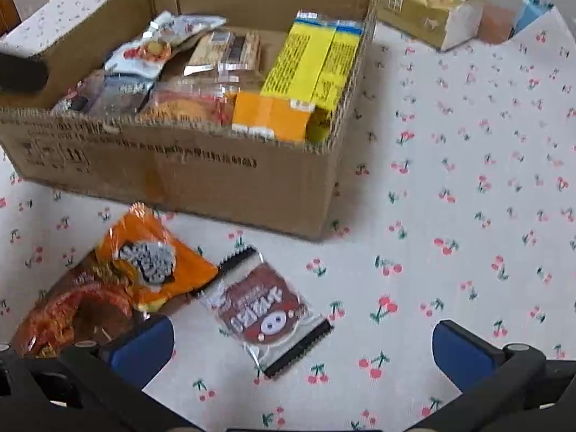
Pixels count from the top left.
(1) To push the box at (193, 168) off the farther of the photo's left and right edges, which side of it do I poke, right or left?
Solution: left
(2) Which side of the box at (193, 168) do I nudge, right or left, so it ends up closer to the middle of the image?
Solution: left
